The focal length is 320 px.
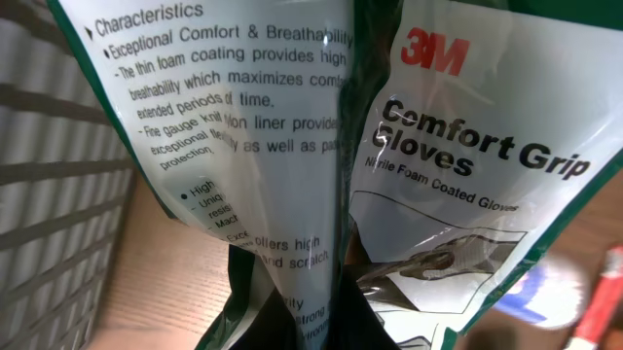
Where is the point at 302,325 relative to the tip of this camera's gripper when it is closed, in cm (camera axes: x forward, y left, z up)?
(-2.6, 0.2, 0.1)

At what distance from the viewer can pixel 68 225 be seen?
212 mm

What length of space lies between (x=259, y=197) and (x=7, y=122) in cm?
15.1

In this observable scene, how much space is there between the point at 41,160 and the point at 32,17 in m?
0.073

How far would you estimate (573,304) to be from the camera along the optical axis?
1.253 feet

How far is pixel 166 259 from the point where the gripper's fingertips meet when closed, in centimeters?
30.3

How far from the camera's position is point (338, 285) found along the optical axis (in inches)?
3.08

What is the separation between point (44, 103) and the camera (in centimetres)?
16.3

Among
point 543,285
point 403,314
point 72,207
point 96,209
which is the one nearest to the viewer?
point 403,314

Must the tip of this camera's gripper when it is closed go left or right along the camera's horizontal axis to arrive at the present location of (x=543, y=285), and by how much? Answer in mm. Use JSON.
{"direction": "right", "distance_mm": 277}

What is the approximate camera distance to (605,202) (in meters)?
0.378

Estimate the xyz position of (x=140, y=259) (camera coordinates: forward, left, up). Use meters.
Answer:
(0.343, 0.190, -0.092)

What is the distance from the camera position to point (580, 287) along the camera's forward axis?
38.1 cm

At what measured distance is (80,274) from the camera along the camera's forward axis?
0.249m

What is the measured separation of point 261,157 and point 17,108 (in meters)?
0.154

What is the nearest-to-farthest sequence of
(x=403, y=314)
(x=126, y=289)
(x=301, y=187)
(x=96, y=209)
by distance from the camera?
1. (x=301, y=187)
2. (x=403, y=314)
3. (x=96, y=209)
4. (x=126, y=289)

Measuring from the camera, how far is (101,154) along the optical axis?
23.0 centimetres

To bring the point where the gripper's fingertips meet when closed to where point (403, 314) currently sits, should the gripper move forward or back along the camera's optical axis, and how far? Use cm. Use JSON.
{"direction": "forward", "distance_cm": 4.4}

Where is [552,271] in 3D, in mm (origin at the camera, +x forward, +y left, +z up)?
(377, -287, -117)

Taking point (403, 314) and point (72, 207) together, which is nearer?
point (403, 314)

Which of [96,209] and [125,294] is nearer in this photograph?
[96,209]

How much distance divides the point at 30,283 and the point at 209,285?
0.589ft

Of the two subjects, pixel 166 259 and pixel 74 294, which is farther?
pixel 166 259

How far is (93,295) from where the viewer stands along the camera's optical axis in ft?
0.939

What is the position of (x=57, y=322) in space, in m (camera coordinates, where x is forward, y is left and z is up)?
(0.235, 0.193, -0.111)

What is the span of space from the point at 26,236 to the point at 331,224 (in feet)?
0.640

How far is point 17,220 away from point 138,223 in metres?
0.182
